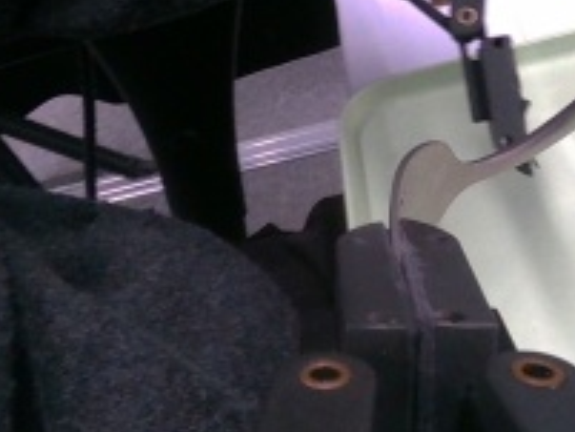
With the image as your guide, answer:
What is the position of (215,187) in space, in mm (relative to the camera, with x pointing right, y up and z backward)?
(-57, 23, -517)

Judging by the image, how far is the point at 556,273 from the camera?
0.239 meters

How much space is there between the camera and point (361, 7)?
42.2cm

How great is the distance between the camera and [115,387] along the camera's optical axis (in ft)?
0.754

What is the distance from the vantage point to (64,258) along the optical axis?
0.327 meters

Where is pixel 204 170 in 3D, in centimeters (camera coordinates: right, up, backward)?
(-6.4, 3.6, -50.2)

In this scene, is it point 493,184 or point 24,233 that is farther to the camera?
point 24,233

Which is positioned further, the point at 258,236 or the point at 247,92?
the point at 247,92

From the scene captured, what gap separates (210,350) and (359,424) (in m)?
0.212

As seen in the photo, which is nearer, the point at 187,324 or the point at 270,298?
the point at 187,324

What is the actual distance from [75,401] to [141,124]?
0.292 metres

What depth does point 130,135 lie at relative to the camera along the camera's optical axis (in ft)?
5.299

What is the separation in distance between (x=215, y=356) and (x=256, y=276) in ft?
0.237

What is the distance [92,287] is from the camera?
305mm

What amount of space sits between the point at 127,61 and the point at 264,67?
1.019 m

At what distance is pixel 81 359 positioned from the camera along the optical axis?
235 mm

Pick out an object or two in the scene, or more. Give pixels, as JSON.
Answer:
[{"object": "metal spoon", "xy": [530, 144]}]

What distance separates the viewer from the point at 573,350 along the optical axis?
215 mm
